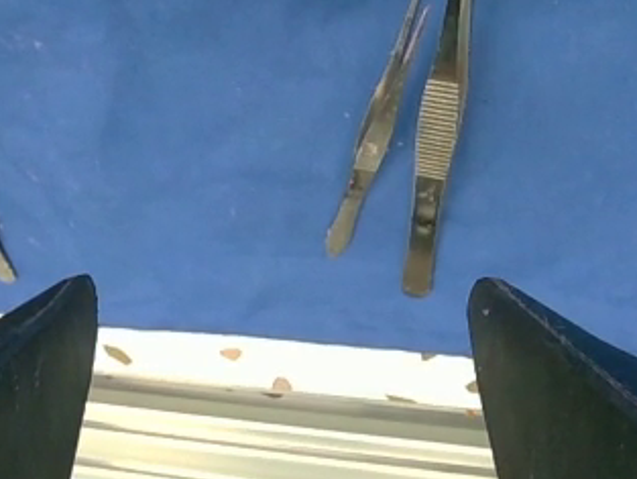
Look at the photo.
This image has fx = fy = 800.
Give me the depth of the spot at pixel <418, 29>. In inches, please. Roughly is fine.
It's 8 in away.

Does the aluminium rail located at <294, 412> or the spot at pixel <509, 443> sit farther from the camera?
The aluminium rail located at <294, 412> is the more distant one.

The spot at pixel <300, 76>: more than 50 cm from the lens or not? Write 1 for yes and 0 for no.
0

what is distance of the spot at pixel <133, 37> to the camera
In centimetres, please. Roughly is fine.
About 23 cm.

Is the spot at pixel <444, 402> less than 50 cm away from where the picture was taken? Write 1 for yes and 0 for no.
1

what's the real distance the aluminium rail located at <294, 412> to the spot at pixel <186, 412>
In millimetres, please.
It comes to 49 mm.

